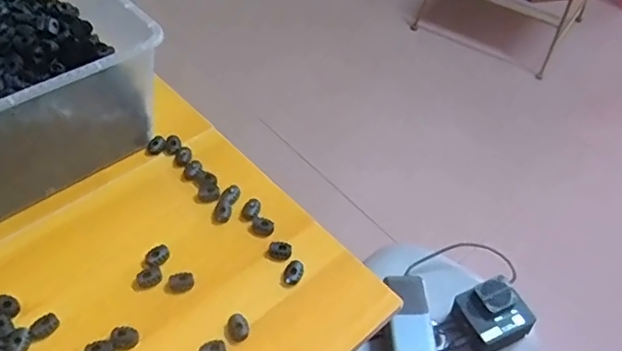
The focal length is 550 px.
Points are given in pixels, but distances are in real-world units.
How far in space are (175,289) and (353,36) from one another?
4.686 ft

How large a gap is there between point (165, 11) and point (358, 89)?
710mm

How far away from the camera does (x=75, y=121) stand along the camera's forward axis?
0.526m

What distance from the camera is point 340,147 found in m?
2.152

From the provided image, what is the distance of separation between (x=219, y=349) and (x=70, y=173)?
25.2 cm

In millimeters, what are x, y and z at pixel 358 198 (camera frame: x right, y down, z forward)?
(198, 96, 2268)

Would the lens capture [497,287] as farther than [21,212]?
Yes

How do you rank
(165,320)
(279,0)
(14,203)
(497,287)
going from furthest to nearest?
1. (279,0)
2. (497,287)
3. (14,203)
4. (165,320)

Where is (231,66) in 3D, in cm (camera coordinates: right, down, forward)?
(-29.1, -40.2, 202.3)

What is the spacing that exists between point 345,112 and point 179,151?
148.2 centimetres

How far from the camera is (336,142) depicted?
213.4 cm

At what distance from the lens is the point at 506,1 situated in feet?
5.986

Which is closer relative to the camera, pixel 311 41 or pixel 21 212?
pixel 21 212

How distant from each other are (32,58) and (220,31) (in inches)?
54.54

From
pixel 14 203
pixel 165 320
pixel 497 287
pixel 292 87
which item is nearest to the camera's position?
pixel 165 320

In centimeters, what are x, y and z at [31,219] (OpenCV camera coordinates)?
(-27.4, 4.3, 54.8)

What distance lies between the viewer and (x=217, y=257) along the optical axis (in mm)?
523

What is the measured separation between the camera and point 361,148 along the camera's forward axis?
2.142 m

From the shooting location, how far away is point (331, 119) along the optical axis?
2.092m

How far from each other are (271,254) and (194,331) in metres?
0.100

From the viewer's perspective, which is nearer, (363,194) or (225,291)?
(225,291)

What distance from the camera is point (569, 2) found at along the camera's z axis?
1719 millimetres

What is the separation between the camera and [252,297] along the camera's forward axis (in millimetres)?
498
